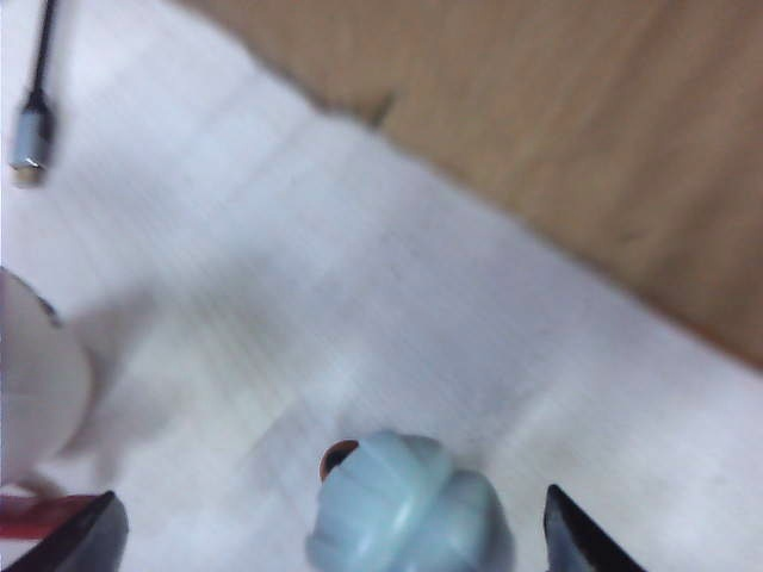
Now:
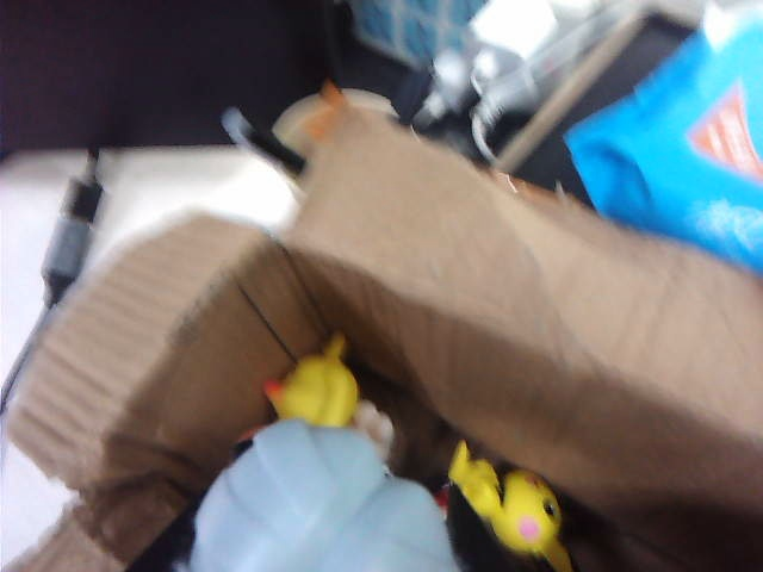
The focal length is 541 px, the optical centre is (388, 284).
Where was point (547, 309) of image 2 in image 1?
out of view
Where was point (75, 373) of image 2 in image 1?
out of view
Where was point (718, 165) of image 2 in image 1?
out of view
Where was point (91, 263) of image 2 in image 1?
out of view
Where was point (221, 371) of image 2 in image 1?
out of view
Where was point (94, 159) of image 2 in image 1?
out of view
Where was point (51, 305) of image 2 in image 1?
out of view
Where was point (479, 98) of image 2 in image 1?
out of view
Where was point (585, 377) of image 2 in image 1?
out of view
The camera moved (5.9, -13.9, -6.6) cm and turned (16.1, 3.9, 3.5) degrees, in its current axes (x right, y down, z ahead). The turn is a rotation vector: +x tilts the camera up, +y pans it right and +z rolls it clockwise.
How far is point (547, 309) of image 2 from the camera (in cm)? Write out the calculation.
Match in image 1: out of view, so can't triangulate
Estimated depth ≈ 16.6 cm
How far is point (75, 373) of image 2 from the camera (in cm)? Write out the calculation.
Match in image 1: out of view, so can't triangulate
Estimated depth ≈ 18.2 cm
